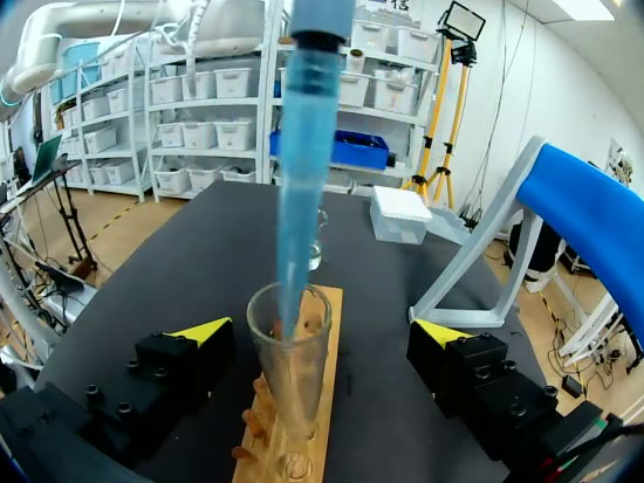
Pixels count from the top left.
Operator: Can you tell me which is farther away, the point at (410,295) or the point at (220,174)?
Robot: the point at (220,174)
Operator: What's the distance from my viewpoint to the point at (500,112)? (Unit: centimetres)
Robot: 169 centimeters
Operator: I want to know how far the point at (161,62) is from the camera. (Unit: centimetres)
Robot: 133 centimeters
